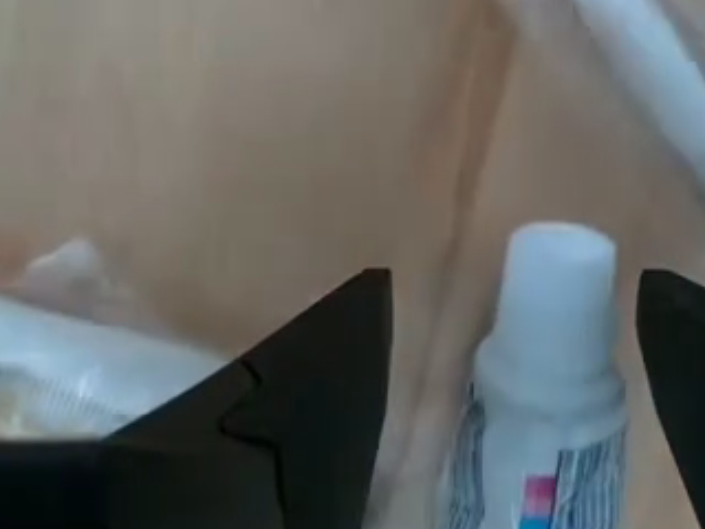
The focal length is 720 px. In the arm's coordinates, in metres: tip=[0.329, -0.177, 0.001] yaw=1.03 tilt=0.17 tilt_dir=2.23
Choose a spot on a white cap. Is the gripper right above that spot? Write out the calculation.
White cap: pixel (549, 344)
Where the gripper would land: (521, 307)
Offset right in the image: about 0.003 m
Offset up in the image: about -0.003 m
Image right, in the arm's axes = (cos(yaw), sin(yaw)) = (cos(1.03), sin(1.03)) = (0.515, 0.857)
Image up, in the arm's axes = (-sin(yaw), cos(yaw)) = (-0.857, 0.515)
Move = offset right * image right + offset up * image up = 0.003 * (0.515, 0.857) + (-0.003) * (-0.857, 0.515) = (0.004, 0.001) m
New position = tip + move = (0.329, -0.177) + (0.004, 0.001) = (0.333, -0.176) m
Length of the move = sqrt(0.004^2 + 0.001^2) = 0.004 m
Lined up (within 0.02 m)? 0.004 < 0.02, so yes
